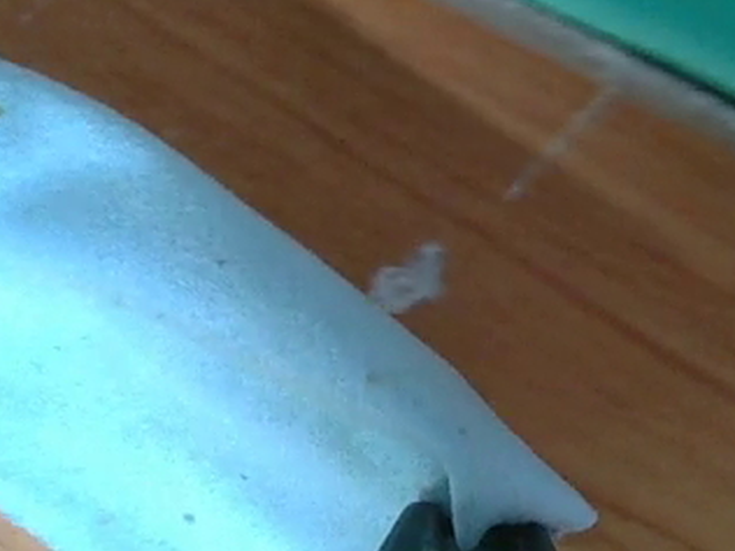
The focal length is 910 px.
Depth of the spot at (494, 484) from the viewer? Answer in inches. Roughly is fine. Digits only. 3
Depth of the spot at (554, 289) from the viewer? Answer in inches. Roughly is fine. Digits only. 4
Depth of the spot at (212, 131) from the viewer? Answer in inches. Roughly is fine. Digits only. 4
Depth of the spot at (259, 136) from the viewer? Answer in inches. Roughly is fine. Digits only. 4
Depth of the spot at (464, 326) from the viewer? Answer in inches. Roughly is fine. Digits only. 4
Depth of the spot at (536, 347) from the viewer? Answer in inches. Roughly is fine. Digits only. 4
